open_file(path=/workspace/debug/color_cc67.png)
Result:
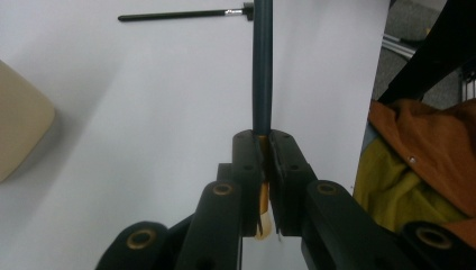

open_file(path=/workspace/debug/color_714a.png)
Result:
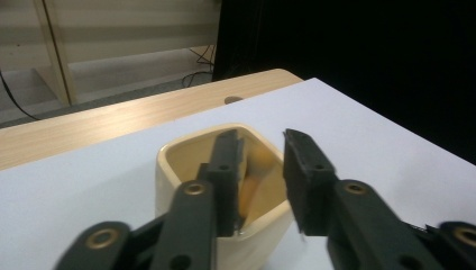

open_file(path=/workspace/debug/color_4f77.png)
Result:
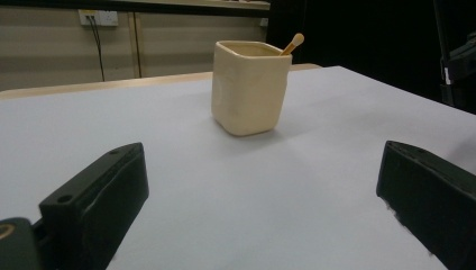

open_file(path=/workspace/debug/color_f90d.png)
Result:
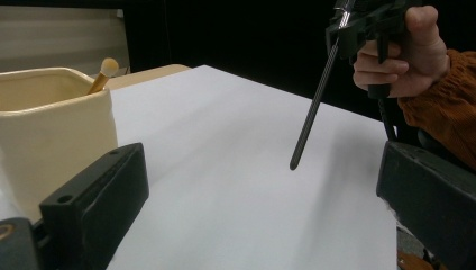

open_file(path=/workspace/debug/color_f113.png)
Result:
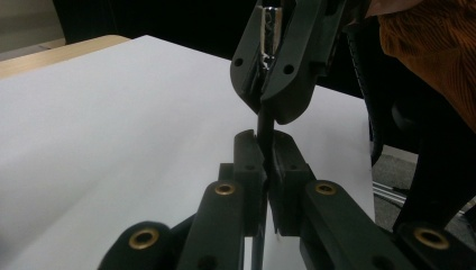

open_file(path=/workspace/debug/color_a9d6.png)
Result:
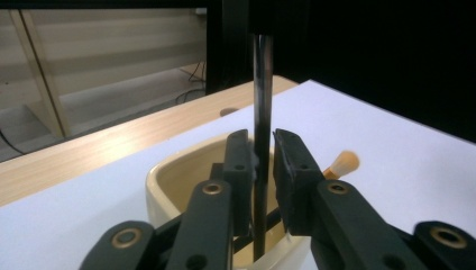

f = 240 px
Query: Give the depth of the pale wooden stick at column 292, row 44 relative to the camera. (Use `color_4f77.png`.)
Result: 297 millimetres.
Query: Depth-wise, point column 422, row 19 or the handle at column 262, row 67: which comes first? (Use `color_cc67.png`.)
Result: The handle at column 262, row 67.
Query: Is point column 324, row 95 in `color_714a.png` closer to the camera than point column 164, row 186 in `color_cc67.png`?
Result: No.
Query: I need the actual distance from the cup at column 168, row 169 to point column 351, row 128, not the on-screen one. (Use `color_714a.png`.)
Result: 397 millimetres.
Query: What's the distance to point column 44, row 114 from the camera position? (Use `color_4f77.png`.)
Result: 330 millimetres.
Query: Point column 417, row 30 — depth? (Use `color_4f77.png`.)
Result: 959 millimetres.
